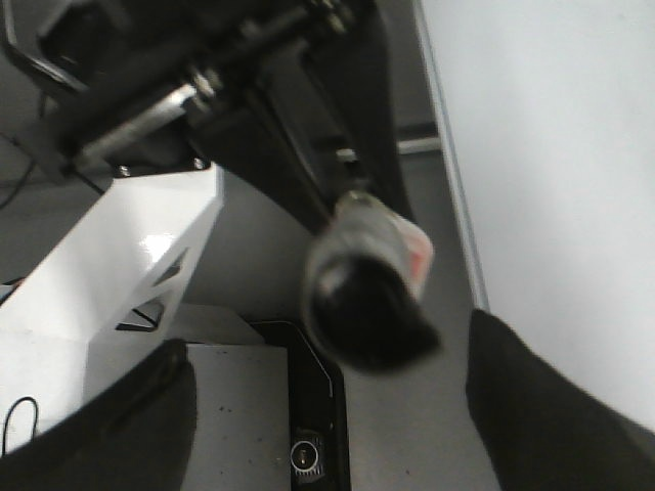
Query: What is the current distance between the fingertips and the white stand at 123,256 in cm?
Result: It's 43.2 centimetres.
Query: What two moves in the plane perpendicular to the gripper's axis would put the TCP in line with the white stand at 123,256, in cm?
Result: Shift 20.4 centimetres left and 12.5 centimetres down.
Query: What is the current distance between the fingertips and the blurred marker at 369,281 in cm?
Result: It's 3.2 centimetres.
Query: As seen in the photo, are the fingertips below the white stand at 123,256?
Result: Yes.
